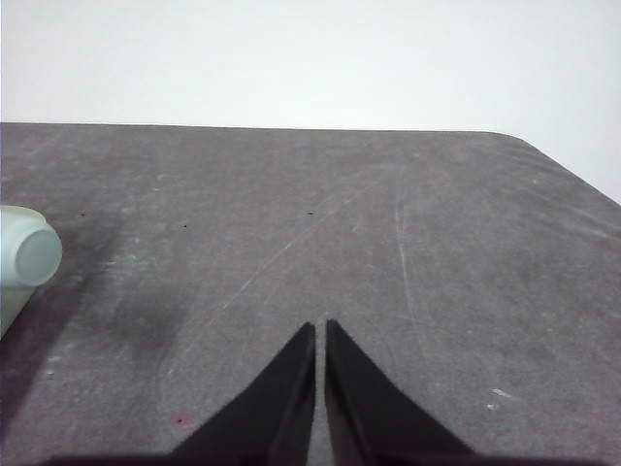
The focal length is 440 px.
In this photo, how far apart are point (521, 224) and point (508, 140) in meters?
0.32

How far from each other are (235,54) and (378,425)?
656 mm

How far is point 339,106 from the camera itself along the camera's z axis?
2.280 feet

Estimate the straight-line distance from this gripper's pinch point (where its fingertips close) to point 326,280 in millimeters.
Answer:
241

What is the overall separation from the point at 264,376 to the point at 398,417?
29 millimetres

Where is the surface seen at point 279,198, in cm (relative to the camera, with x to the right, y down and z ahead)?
(-4.3, -3.7, 49.0)

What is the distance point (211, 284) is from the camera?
0.35 metres

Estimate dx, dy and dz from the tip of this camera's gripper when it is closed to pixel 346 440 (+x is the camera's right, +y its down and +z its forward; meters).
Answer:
(0.005, 0.012, -0.035)

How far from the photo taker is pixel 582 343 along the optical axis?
1.045 ft

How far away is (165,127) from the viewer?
0.67 metres

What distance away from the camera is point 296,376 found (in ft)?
0.30

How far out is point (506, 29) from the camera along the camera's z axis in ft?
2.16

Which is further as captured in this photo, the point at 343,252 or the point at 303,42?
the point at 303,42

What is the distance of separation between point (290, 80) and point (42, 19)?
349 millimetres

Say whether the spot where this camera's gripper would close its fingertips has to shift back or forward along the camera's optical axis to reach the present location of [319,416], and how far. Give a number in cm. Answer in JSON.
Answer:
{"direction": "forward", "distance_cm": 13.0}

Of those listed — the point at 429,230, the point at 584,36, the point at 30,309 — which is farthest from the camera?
the point at 584,36

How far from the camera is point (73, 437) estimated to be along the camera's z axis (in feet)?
0.76

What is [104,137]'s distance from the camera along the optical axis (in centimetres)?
61.9

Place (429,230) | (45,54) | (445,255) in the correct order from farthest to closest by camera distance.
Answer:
1. (45,54)
2. (429,230)
3. (445,255)

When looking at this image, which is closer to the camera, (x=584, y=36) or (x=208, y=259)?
(x=208, y=259)

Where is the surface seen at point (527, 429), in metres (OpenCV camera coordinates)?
(0.120, 0.114, 0.253)

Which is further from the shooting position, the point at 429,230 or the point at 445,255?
the point at 429,230

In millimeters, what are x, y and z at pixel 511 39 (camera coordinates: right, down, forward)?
(292, -291, 665)

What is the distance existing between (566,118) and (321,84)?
41.3 cm

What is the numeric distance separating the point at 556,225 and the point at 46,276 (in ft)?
1.55

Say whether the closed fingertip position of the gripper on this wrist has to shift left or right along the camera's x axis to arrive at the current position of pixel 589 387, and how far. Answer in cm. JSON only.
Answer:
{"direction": "right", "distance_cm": 17.4}

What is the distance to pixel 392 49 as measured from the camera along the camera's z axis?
66.0 cm
